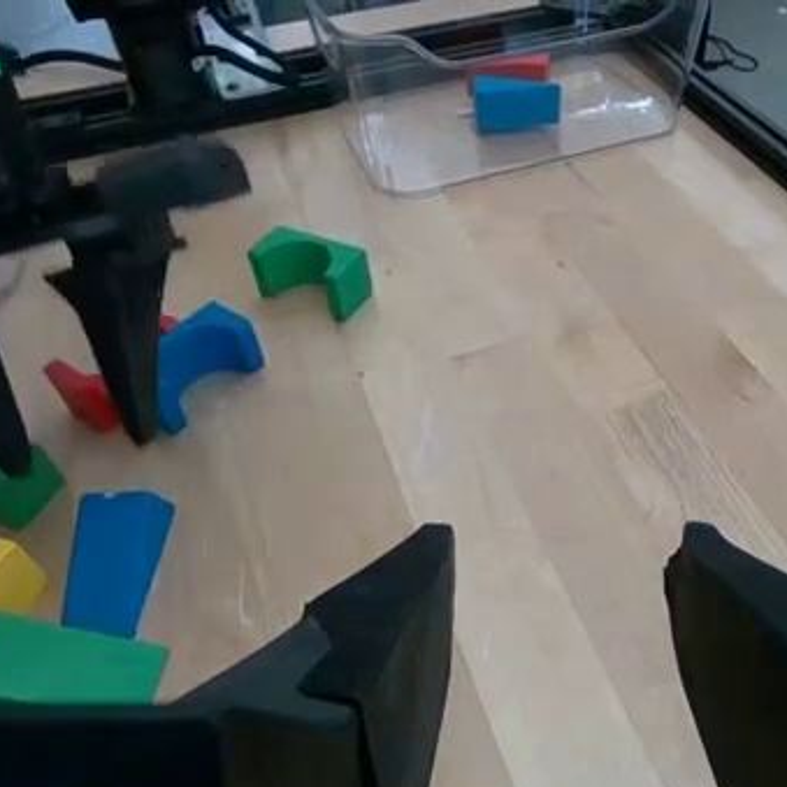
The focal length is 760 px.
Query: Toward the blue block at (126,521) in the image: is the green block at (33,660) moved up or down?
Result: Up
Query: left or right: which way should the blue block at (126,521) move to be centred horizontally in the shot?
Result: Right
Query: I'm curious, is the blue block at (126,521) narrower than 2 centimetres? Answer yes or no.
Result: No
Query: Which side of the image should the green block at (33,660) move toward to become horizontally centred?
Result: Right
